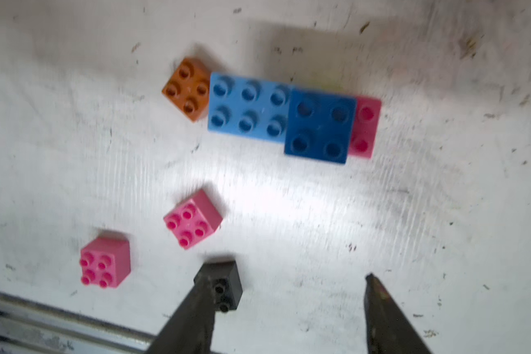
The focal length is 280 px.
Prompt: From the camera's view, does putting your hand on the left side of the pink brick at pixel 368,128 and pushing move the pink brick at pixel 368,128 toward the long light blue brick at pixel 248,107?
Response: no

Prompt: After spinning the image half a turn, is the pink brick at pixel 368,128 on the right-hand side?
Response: no

